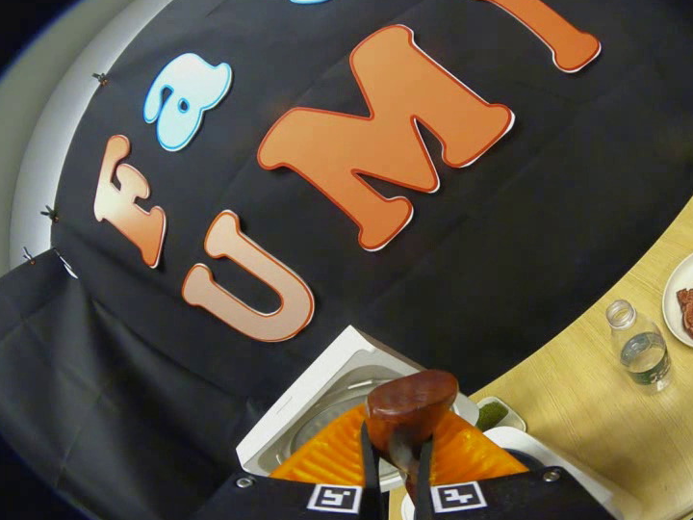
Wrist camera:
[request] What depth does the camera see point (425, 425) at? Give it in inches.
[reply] 3.4
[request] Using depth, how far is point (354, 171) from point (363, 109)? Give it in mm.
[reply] 121
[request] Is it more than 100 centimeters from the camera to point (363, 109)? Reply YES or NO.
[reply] NO
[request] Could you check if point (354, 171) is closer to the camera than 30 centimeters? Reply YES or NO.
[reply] NO
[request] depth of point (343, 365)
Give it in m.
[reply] 0.228
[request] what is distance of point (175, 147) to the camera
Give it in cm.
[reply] 53.0
